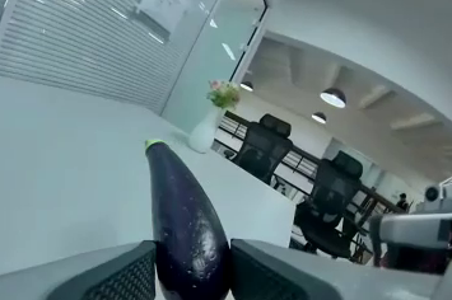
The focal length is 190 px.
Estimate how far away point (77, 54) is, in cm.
75.1
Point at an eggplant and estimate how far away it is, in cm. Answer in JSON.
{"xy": [192, 257], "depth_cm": 9.0}
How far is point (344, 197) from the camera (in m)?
1.602
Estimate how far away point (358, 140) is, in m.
3.750
